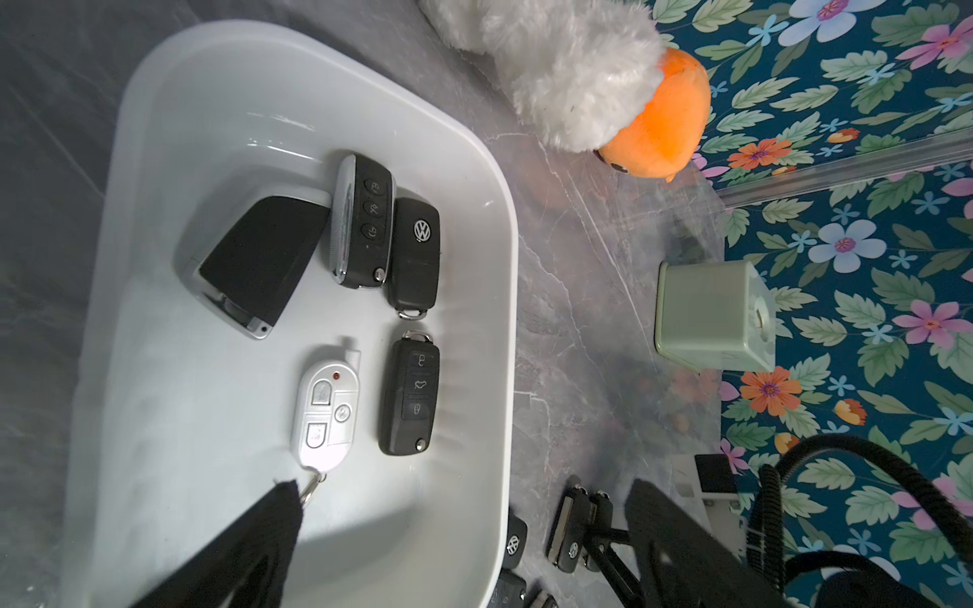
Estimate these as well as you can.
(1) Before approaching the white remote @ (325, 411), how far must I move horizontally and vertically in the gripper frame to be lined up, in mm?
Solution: 75 millimetres left, 37 millimetres down
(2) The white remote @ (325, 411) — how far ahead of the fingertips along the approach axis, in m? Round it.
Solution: 0.07 metres
